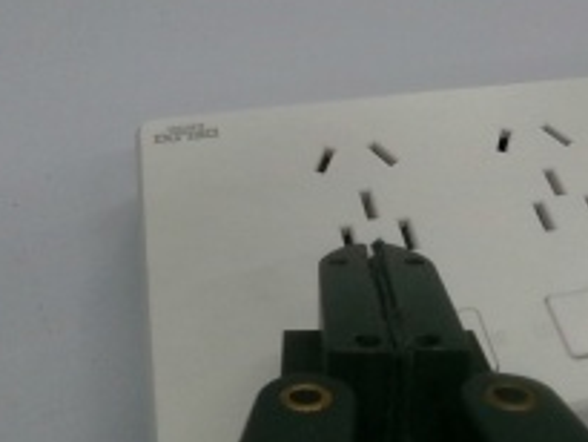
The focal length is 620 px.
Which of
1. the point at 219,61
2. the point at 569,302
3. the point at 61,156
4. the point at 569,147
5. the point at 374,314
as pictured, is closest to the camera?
the point at 374,314

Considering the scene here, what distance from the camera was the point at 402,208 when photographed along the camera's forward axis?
0.454ft

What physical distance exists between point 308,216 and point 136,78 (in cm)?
9.2

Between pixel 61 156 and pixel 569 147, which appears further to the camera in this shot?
pixel 61 156

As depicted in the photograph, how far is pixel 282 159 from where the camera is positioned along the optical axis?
14.6 centimetres

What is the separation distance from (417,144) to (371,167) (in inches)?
0.55

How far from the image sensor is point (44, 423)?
0.429 ft

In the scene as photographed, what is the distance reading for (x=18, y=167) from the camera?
0.573 feet

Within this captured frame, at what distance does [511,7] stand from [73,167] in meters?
0.161

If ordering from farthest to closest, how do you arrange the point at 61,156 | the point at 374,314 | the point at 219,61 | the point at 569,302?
the point at 219,61, the point at 61,156, the point at 569,302, the point at 374,314

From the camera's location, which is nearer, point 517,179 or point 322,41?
point 517,179

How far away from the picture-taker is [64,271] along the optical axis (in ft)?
0.506

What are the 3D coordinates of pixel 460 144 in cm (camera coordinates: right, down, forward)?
(4.0, -1.8, 15.0)

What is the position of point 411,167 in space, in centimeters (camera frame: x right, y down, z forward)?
(2.7, -1.2, 14.5)

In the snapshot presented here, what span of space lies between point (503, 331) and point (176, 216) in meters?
0.072

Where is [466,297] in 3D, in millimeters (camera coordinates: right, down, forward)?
(35, 15, 125)

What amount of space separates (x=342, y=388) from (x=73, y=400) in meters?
0.083

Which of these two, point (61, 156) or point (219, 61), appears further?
point (219, 61)

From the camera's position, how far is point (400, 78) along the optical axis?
0.201 meters

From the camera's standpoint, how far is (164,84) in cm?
19.7

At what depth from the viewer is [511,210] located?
13.9 cm

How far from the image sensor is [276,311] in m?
0.121

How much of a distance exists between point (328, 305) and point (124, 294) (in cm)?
7.8
